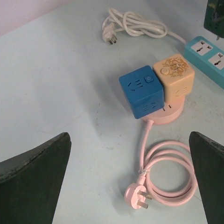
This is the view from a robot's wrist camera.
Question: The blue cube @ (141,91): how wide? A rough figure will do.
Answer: Roughly 6 centimetres.

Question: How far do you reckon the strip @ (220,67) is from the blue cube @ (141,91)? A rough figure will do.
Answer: About 18 centimetres apart.

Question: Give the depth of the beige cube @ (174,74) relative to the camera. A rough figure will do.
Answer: The depth is 33 centimetres.

